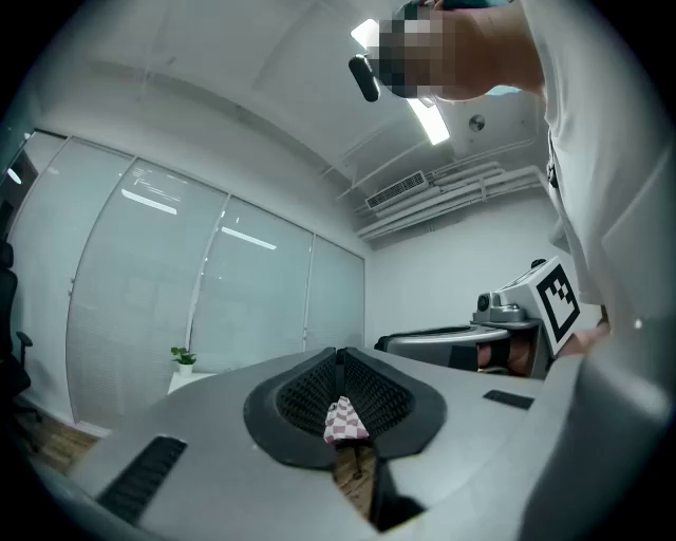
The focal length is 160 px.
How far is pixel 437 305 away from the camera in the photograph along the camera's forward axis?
178.9 cm

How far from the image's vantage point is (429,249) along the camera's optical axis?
2108 millimetres

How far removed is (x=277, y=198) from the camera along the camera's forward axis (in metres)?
1.715

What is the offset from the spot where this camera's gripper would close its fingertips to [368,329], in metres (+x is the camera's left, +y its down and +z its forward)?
(-0.413, 0.825, 2.135)

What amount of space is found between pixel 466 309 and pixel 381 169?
2.077m

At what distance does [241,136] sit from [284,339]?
7.965ft

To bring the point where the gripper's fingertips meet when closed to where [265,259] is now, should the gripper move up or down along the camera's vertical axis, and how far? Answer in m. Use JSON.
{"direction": "up", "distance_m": 0.155}

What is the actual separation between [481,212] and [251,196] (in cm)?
291.3

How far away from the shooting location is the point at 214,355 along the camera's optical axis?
100.8cm

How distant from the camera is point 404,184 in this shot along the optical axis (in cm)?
192.9

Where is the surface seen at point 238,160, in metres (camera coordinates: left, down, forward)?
(1.140, -1.235, 1.409)

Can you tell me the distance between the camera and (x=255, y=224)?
1486 mm

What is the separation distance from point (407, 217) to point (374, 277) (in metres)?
1.055

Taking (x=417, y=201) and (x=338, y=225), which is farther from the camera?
(x=338, y=225)

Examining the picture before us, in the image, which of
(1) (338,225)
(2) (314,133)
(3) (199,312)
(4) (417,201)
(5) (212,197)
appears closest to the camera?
(3) (199,312)

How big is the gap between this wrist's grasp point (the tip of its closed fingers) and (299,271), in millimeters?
1691

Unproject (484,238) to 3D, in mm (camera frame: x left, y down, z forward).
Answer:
(-1862, -404, 1618)

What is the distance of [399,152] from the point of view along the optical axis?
5.903ft

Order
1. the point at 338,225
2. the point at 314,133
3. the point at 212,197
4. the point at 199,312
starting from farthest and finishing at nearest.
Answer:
1. the point at 338,225
2. the point at 314,133
3. the point at 212,197
4. the point at 199,312

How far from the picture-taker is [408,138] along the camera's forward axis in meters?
1.592

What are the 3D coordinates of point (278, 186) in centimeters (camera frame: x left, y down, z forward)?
(74.5, -101.5, 174.7)

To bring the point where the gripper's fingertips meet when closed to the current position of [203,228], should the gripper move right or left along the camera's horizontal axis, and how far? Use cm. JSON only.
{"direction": "left", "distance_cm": 120.0}

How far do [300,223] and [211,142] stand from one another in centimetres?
143.1

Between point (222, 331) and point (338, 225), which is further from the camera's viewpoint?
point (338, 225)

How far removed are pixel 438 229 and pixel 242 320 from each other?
2.676 m

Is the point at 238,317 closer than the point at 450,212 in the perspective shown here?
Yes

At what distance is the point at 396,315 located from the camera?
2083mm
